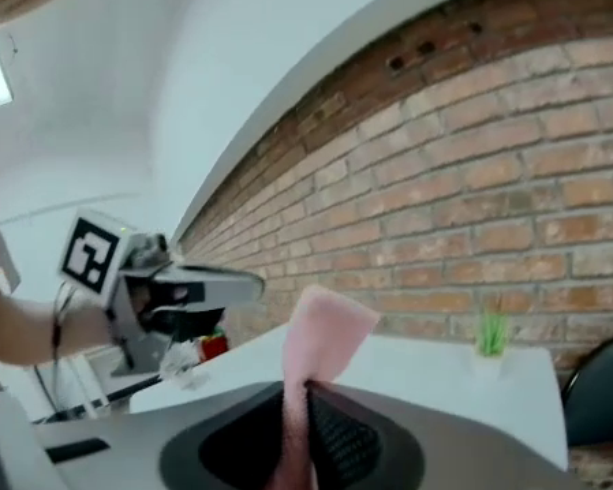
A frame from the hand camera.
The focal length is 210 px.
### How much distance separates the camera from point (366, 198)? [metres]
0.50m

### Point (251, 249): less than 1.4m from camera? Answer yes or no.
Yes

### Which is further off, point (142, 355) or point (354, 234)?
Point (354, 234)

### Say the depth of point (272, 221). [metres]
0.78m

